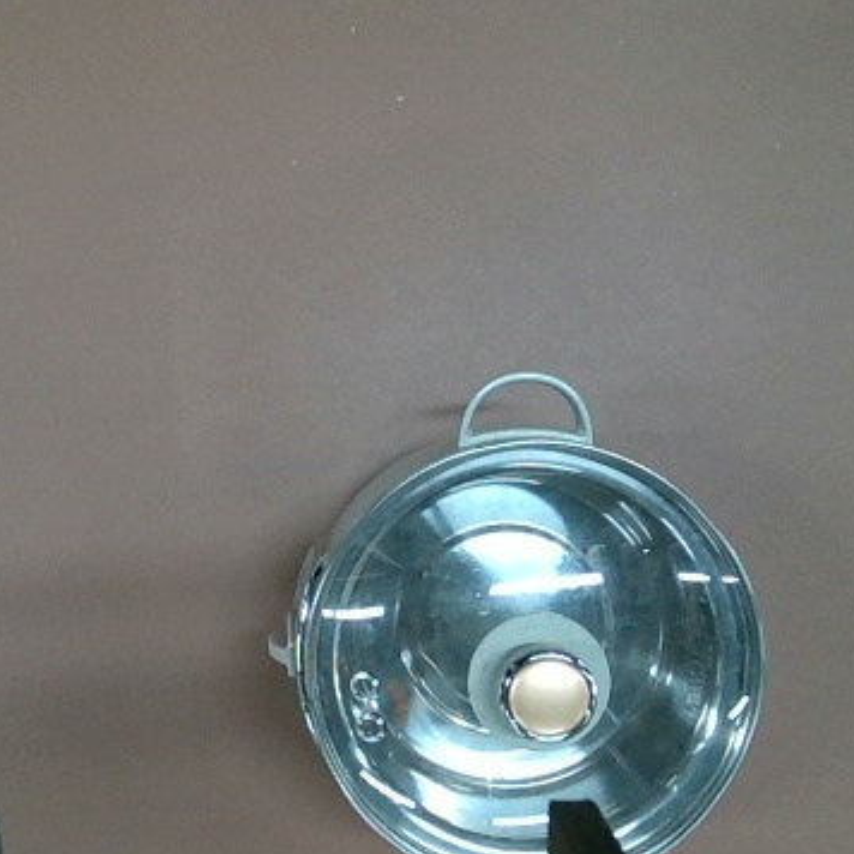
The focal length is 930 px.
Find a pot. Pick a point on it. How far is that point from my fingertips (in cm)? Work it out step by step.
Where the fingertips would meet: at (275, 819), depth ≈ 16.4 cm
Pot: at (526, 632), depth ≈ 45.6 cm
Forward = object depth − fingertip depth = 45.6 − 16.4 = 29.2 cm
Right of the fingertips ≈ 10.4 cm
Down from the fingertips ≈ 1.4 cm
Straight-line distance = √(forward² + right² + down²) = √(29.2² + 10.4² + 1.4²) = 31.0 cm
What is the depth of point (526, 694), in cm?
43.6
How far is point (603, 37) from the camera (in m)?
0.60
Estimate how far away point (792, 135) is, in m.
0.60
